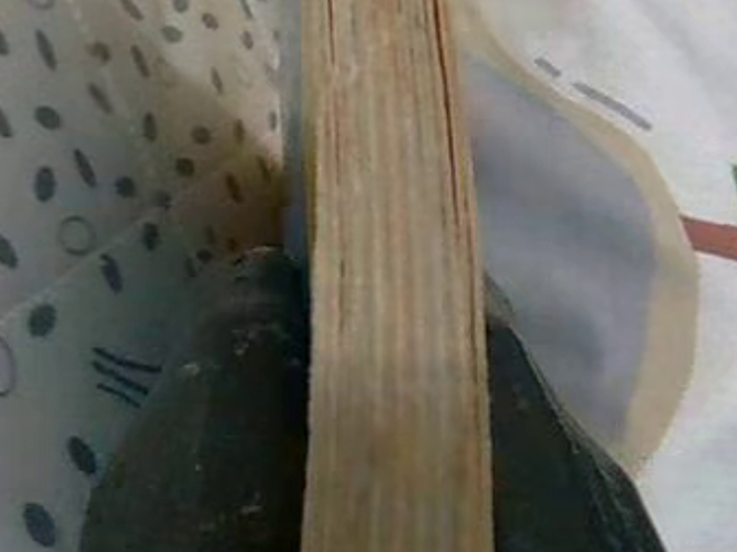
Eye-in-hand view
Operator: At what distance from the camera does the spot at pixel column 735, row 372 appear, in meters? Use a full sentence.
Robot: Measured from the camera, the spot at pixel column 735, row 372 is 0.187m away.
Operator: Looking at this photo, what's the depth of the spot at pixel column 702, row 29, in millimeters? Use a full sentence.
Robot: The camera sees the spot at pixel column 702, row 29 at a depth of 218mm.
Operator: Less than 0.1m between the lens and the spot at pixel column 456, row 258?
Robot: Yes
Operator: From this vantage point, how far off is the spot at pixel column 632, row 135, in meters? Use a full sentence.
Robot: From the lens, the spot at pixel column 632, row 135 is about 0.211m away.
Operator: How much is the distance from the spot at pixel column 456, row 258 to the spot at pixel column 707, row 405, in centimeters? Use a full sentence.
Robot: The estimated distance from the spot at pixel column 707, row 405 to the spot at pixel column 456, row 258 is 13.6cm.
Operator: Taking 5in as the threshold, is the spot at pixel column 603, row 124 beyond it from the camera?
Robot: Yes
